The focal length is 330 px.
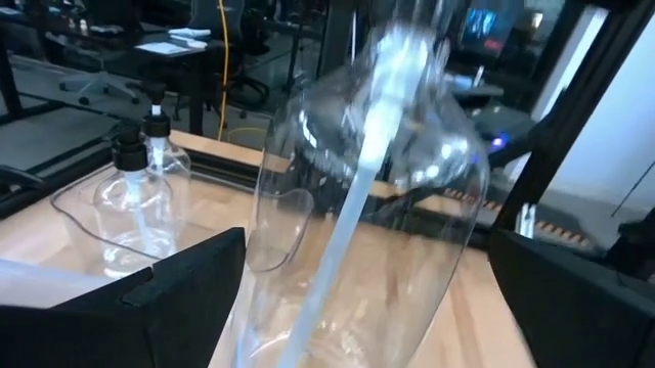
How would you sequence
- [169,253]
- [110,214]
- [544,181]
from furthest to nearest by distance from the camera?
[544,181] > [169,253] > [110,214]

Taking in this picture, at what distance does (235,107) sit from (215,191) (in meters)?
2.979

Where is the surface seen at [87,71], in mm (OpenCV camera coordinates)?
(-2329, -1120, 3143)

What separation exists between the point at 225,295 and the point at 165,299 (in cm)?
2.8

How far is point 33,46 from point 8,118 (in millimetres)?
1344

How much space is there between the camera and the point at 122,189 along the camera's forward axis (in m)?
0.336

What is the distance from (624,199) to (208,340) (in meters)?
3.752

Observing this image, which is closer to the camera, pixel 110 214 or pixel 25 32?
pixel 110 214

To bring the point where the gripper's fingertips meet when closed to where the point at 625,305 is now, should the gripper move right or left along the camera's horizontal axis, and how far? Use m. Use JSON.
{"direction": "right", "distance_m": 0.043}

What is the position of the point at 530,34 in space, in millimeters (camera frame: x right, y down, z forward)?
(1716, -1315, 2807)

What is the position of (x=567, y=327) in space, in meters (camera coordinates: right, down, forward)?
(0.051, 0.030, 0.070)

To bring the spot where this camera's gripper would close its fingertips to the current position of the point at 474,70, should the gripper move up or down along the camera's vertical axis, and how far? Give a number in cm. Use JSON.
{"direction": "up", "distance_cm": 51.3}

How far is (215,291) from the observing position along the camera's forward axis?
0.087 m

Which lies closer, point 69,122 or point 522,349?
point 522,349

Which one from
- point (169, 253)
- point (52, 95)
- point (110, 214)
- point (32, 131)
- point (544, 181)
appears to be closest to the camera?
point (110, 214)

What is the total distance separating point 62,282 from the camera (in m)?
0.213

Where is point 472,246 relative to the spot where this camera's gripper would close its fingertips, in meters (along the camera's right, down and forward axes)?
(0.250, 0.089, 0.494)

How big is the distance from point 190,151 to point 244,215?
0.234m

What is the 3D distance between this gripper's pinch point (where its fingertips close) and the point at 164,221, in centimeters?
33.9

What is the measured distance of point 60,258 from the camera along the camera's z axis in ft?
1.314

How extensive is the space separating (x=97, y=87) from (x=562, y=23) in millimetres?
4079

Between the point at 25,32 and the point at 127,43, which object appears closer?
the point at 127,43

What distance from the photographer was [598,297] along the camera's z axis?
6.3 cm

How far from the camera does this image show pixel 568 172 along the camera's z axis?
2821 millimetres

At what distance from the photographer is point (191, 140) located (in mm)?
751

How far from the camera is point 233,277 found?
0.097m

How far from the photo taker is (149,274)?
0.235ft
